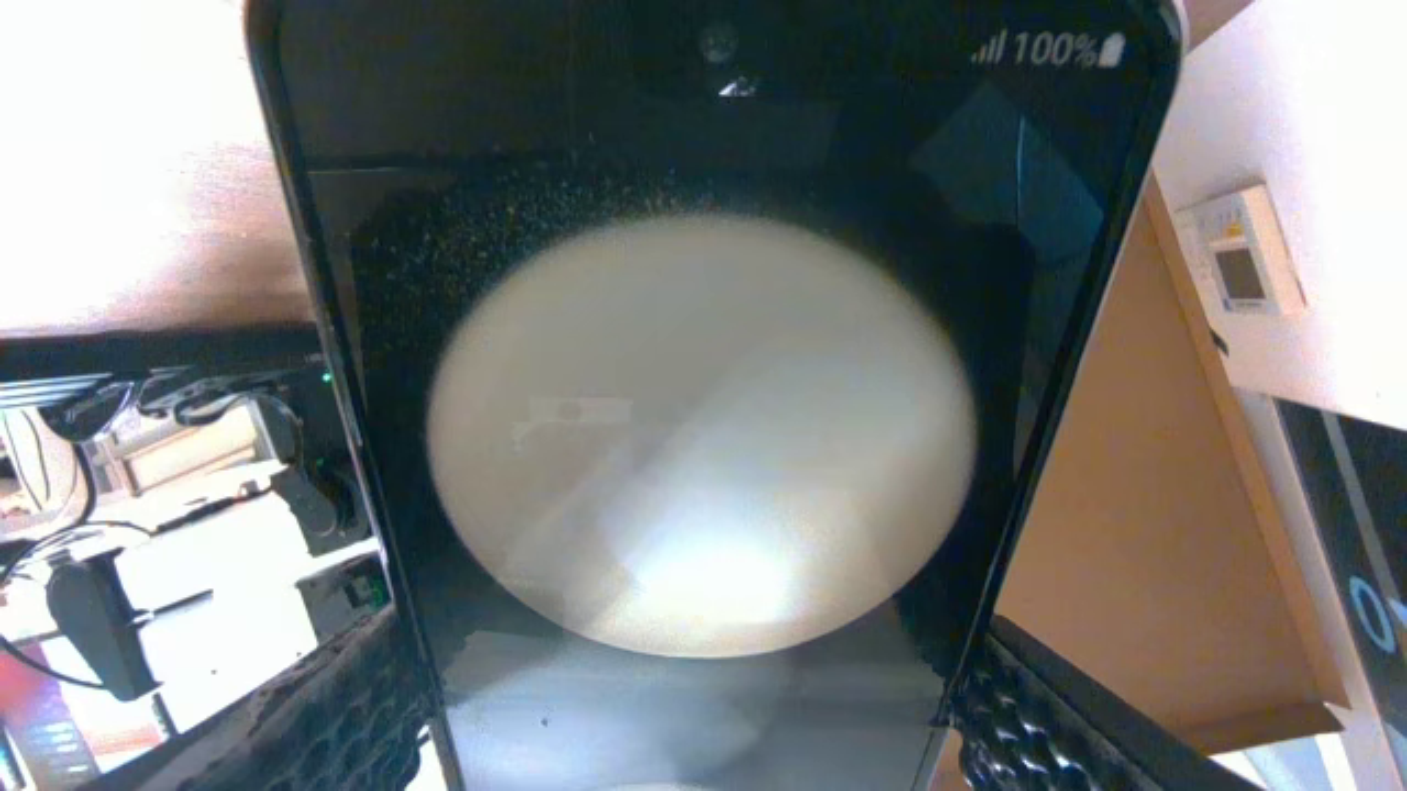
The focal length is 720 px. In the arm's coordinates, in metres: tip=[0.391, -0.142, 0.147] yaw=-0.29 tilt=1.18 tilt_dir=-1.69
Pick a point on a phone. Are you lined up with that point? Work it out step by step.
Phone: pixel (704, 396)
Going straight down, the gripper lands at: (697, 648)
Offset right in the picture ≈ 0.014 m
Offset up in the picture ≈ 0.025 m
Picture right, in the arm's axes = (cos(yaw), sin(yaw)) = (cos(-0.29), sin(-0.29)) = (0.958, -0.286)
Picture up, in the arm's axes = (-sin(yaw), cos(yaw)) = (0.286, 0.958)
Move = offset right * picture right + offset up * picture up = 0.014 * (0.958, -0.286) + 0.025 * (0.286, 0.958) = (0.021, 0.020) m
Target = tip + move = (0.391, -0.142) + (0.021, 0.020) = (0.412, -0.122) m
Distance to move = sqrt(0.021^2 + 0.020^2) = 0.029 m
Lined up (within 0.02 m)? 0.029 >= 0.02, so no
